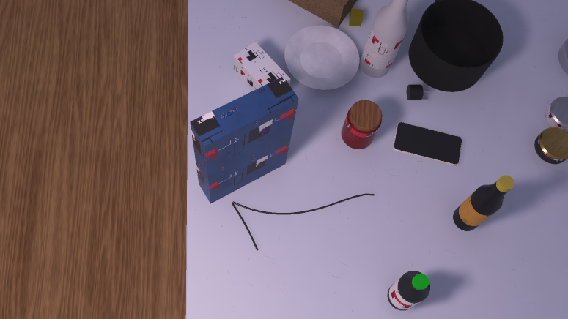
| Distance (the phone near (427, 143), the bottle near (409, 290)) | 0.4m. |
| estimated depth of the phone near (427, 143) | 1.5m. |
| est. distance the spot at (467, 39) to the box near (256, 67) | 0.6m. |
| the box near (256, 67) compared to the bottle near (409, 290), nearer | The bottle. |
